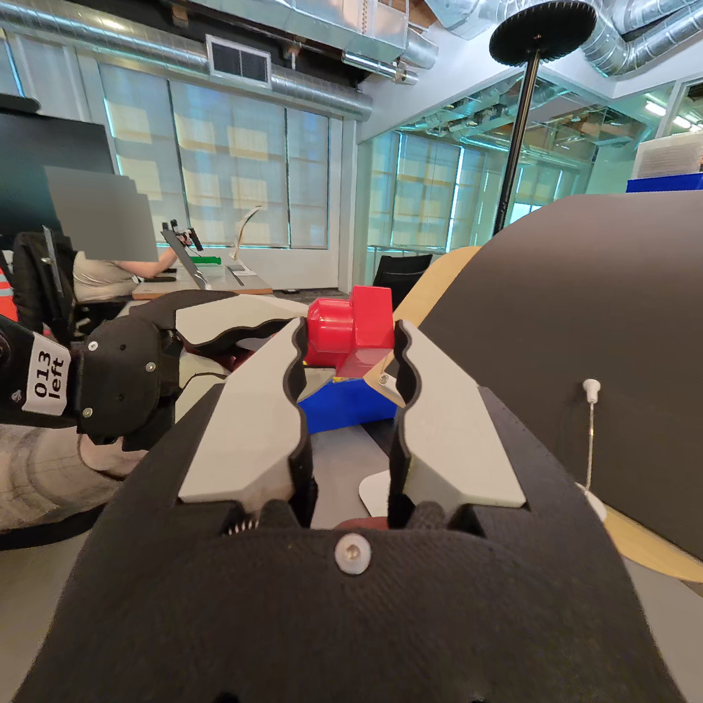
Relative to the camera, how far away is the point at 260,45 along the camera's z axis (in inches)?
141.53

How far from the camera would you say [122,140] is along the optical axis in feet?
12.409

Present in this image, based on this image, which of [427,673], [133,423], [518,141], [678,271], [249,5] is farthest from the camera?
[249,5]

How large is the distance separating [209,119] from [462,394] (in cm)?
551.8

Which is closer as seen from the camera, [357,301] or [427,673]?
[427,673]

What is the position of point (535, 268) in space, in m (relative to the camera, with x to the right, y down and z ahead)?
(0.205, -0.093, 0.329)

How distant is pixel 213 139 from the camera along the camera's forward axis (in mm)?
4189

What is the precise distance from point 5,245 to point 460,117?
5.558 meters

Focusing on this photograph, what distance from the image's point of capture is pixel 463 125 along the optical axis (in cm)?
462.9

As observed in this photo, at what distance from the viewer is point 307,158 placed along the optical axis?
4793 mm

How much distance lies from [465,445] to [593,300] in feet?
0.947

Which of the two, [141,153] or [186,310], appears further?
[141,153]

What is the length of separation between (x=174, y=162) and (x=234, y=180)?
78.1 cm

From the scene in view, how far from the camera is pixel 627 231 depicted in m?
0.312

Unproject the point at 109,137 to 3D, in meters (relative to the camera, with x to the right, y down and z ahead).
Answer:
(-3.053, -2.697, 3.723)

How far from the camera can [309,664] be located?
0.127 feet

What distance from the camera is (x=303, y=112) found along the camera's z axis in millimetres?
4527
